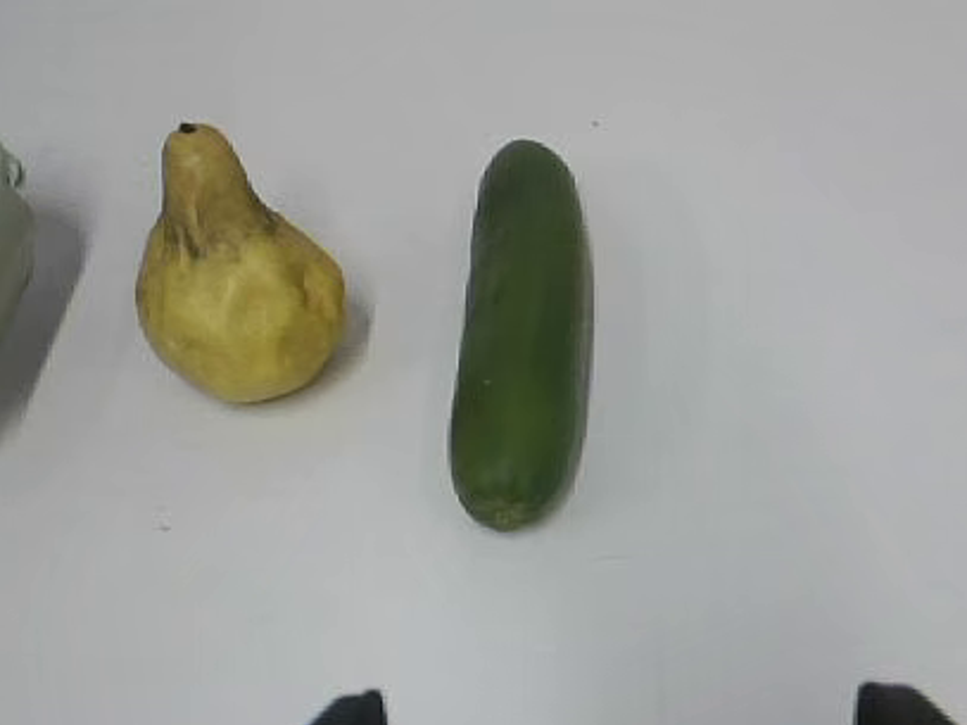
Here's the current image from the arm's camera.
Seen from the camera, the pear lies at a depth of 38 cm.
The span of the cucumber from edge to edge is 5 cm.
